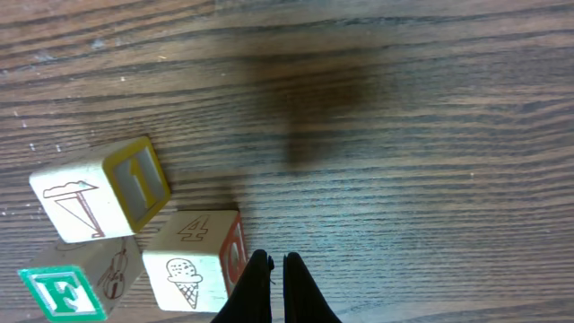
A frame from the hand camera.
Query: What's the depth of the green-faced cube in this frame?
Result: 4.5 inches
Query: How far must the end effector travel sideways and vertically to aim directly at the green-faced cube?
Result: left 3.2 inches; down 0.7 inches
